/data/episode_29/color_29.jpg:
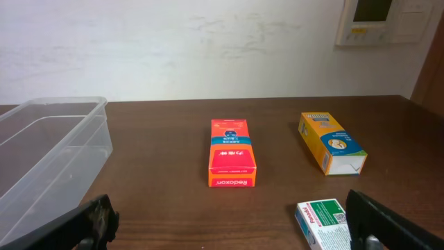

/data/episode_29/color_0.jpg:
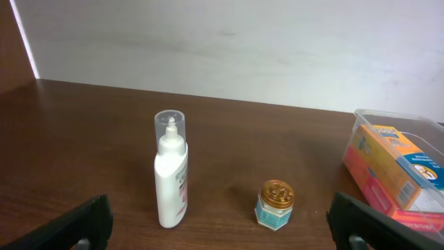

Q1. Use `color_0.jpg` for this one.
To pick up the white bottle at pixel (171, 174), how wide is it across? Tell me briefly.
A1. The white bottle at pixel (171, 174): about 35mm.

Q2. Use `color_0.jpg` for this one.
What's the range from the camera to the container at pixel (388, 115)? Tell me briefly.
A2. Looks like 385mm.

